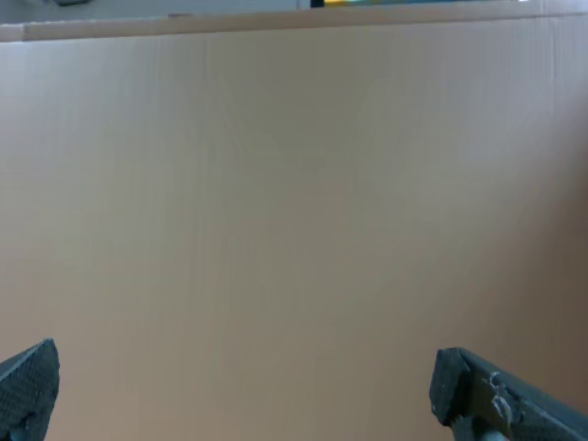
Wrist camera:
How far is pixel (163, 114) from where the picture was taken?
About 655 millimetres.
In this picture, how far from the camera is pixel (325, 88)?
About 644 millimetres.
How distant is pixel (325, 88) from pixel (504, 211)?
About 328 millimetres.
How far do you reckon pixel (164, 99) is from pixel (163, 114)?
About 25 millimetres.
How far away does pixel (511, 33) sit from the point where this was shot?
About 635 millimetres.
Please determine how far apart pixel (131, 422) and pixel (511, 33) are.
About 863 millimetres.
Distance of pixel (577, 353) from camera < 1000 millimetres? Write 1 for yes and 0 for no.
1
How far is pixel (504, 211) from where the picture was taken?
About 624 millimetres.
